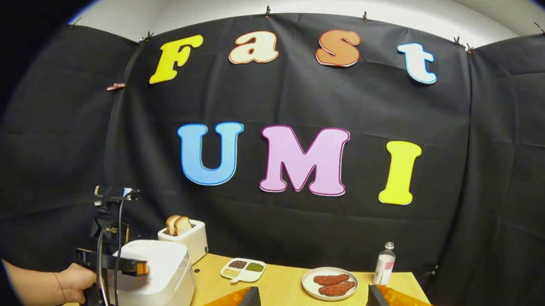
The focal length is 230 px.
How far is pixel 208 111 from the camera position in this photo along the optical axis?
977mm

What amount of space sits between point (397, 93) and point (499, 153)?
54.6 cm

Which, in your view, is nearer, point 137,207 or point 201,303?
point 201,303

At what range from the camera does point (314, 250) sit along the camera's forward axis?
0.86 metres

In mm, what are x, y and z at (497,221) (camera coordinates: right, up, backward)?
(873, -257, -474)

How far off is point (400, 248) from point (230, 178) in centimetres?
85.6

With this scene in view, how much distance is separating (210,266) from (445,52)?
1604 mm

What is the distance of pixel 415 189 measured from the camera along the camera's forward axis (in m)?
0.78

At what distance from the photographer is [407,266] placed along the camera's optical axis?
75.1 centimetres

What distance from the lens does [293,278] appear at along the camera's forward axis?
67.1 cm

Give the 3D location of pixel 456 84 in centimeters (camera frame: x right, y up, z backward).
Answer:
(85.6, 45.0, -75.4)

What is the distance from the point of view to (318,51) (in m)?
0.90

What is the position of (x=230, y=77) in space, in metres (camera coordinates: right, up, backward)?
(-0.211, 0.409, -0.977)

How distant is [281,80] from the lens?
0.93 m

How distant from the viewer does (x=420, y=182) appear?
2.556 ft

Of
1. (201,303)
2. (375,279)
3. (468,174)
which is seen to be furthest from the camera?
(468,174)

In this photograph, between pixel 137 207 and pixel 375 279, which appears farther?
pixel 137 207

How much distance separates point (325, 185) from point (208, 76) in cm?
79.8

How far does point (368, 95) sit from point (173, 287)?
1.02 meters

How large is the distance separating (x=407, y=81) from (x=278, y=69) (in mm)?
582

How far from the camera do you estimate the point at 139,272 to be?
0.36 m

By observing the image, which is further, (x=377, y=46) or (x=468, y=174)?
(x=377, y=46)

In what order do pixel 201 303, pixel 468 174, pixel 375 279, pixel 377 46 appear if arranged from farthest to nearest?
1. pixel 377 46
2. pixel 468 174
3. pixel 375 279
4. pixel 201 303
